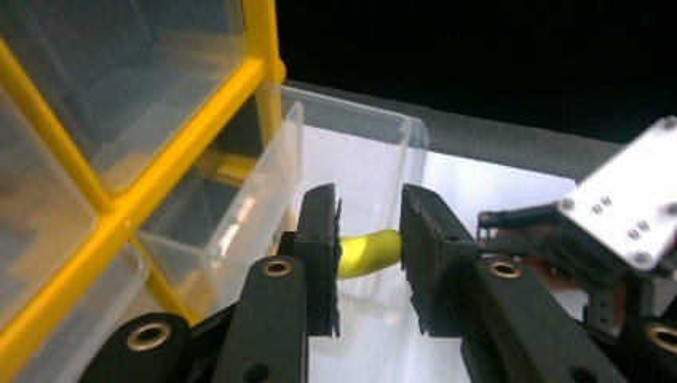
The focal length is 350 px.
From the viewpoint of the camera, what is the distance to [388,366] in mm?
291

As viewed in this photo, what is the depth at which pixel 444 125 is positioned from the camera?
4.836ft

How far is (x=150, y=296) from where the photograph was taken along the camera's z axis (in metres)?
0.152

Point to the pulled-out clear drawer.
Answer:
(352, 136)

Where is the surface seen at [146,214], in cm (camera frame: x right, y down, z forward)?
(-7.3, 0.9, 13.2)

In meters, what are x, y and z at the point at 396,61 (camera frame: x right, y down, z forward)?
(0.238, -0.514, 1.368)

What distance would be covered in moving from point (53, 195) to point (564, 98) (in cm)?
157.5

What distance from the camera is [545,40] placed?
3.867ft

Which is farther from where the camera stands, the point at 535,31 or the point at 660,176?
the point at 535,31

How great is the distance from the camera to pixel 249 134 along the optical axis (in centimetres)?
24.1

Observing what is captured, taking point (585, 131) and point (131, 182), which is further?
point (585, 131)

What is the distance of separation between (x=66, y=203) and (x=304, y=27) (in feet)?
4.644

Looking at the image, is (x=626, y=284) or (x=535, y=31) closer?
(x=626, y=284)

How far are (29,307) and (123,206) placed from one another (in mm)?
39

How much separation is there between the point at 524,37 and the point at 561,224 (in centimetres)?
122.0

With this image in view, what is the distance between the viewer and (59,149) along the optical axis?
9.5cm

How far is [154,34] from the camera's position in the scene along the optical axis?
0.125 m

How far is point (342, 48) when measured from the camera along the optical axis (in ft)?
4.542
